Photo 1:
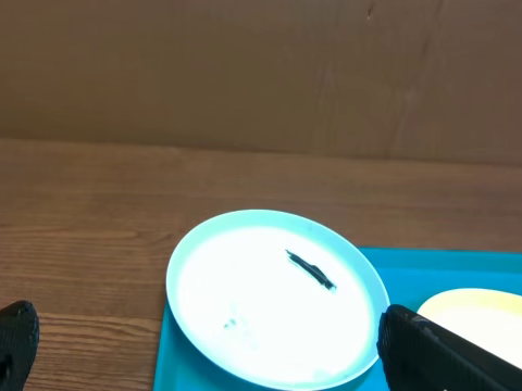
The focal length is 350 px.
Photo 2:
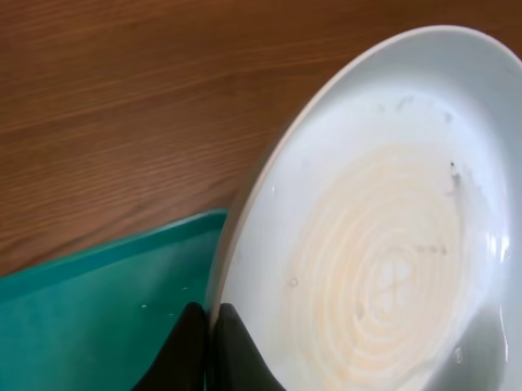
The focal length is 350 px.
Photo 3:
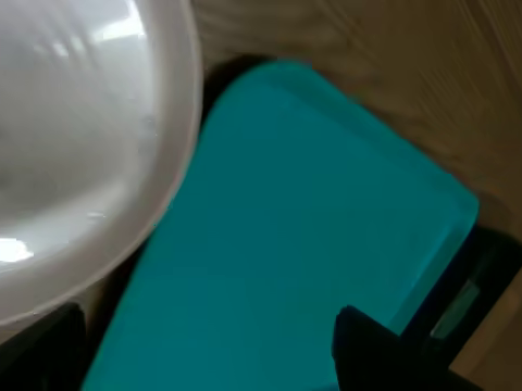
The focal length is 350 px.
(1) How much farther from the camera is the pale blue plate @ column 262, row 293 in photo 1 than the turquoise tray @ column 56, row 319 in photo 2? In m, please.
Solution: 0.045
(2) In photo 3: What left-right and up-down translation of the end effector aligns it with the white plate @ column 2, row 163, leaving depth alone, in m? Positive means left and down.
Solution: +0.090, -0.018
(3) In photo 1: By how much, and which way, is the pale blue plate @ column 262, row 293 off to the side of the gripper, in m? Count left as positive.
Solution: -0.048
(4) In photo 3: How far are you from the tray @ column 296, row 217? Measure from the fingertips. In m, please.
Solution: 0.186
